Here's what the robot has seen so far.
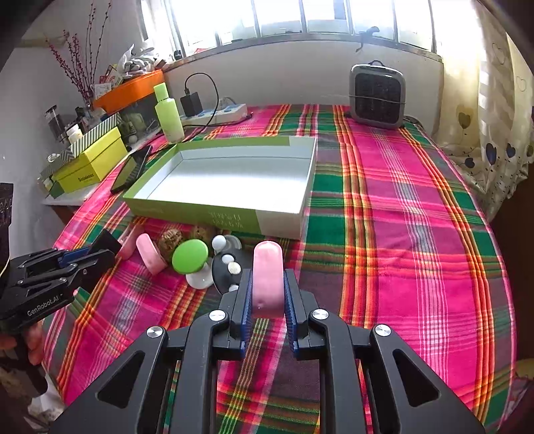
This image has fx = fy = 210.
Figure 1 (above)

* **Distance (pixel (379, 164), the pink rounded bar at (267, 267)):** 24 centimeters
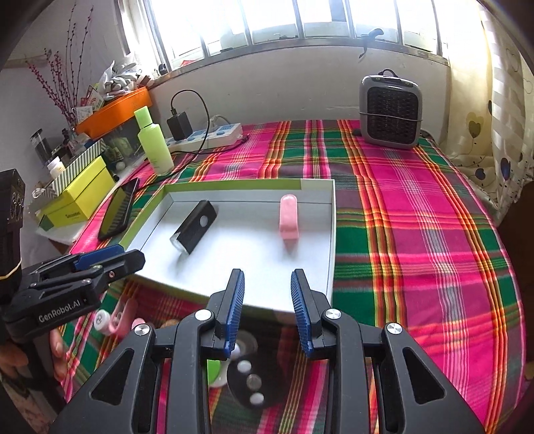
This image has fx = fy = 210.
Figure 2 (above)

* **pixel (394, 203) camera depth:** 22 centimeters
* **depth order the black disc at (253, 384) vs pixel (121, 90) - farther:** pixel (121, 90)
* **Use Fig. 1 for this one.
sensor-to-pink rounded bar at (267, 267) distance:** 11 centimeters
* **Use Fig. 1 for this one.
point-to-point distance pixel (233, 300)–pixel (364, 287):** 11 centimeters
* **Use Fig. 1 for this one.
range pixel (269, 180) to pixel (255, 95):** 48 centimeters
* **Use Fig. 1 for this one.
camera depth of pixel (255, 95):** 57 centimeters
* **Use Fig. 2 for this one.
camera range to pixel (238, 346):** 13 centimeters
